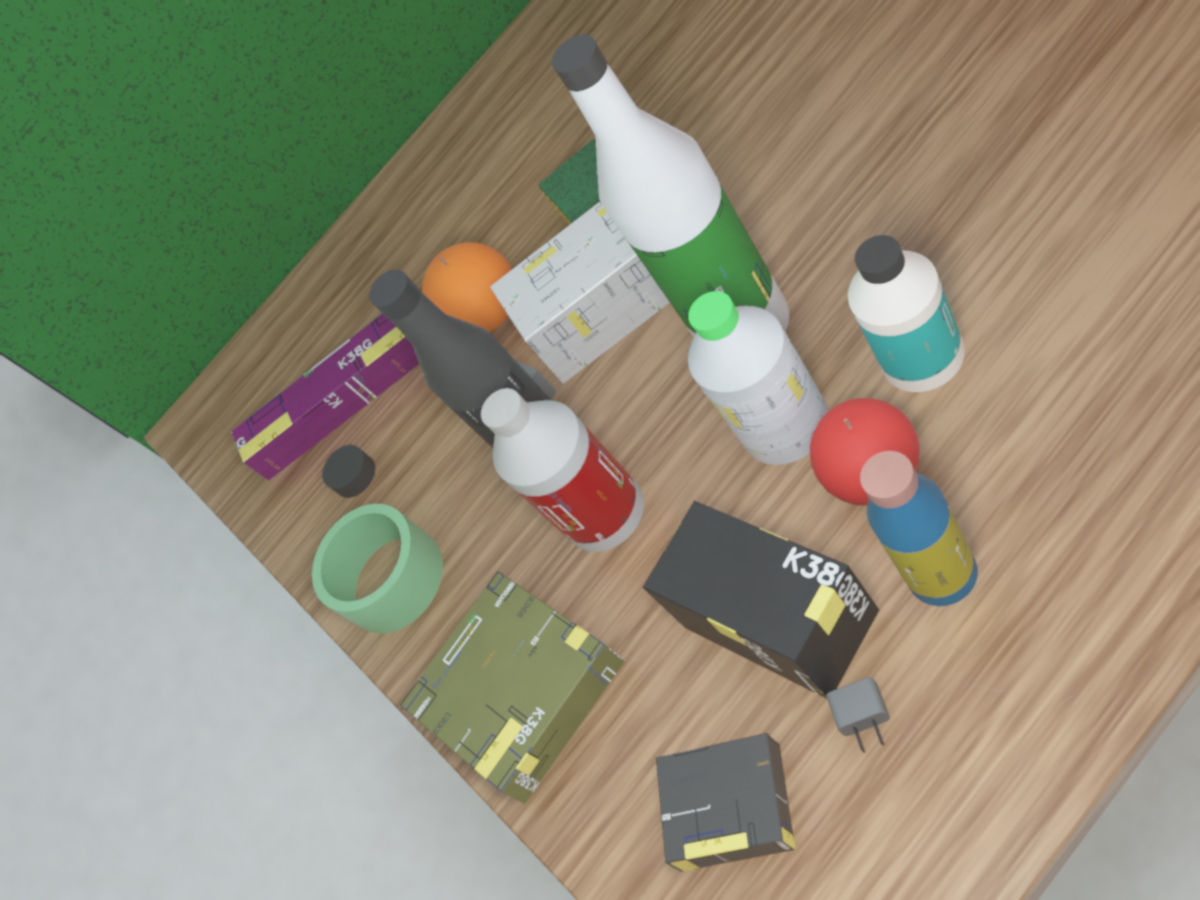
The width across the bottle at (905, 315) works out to 5.8cm.
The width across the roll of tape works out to 10.3cm.
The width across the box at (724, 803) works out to 8.1cm.
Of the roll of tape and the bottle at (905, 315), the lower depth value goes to the bottle.
